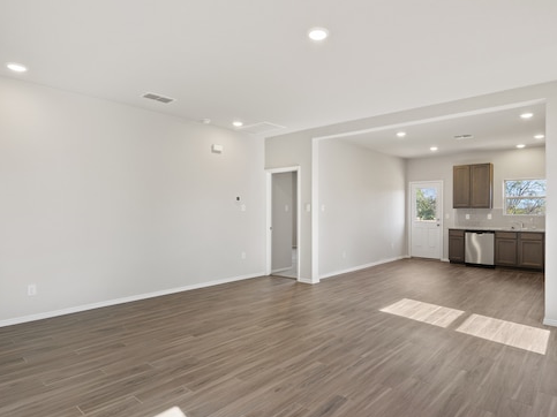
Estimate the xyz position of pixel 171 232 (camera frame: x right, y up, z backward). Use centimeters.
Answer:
(-164, -37, -558)

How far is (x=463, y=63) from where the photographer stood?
3.25 m

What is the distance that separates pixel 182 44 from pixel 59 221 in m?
2.83

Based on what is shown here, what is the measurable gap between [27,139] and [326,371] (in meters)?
4.23

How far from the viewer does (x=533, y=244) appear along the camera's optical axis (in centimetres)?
679

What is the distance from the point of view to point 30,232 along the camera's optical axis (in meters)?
4.35

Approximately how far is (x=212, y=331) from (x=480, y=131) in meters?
5.41

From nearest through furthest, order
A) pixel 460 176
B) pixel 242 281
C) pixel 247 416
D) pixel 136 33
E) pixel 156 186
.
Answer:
pixel 247 416
pixel 136 33
pixel 156 186
pixel 242 281
pixel 460 176

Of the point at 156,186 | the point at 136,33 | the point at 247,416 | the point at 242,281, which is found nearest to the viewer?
the point at 247,416

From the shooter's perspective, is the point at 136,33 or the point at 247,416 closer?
the point at 247,416

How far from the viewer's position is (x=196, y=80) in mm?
4000

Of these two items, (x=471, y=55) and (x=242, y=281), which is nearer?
(x=471, y=55)

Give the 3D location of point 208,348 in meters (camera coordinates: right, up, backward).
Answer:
(-0.65, -1.33, -3.37)

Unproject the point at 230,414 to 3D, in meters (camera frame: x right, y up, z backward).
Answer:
(-0.30, -1.32, -2.28)

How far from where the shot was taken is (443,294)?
510 cm

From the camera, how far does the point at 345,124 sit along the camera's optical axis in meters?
5.70

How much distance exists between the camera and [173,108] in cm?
520

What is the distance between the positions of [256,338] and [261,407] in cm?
126

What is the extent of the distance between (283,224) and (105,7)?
17.3ft

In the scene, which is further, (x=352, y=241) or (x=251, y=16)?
(x=352, y=241)

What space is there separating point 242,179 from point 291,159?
979 mm

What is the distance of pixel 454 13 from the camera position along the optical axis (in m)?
2.42

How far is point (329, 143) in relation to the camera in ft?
21.2
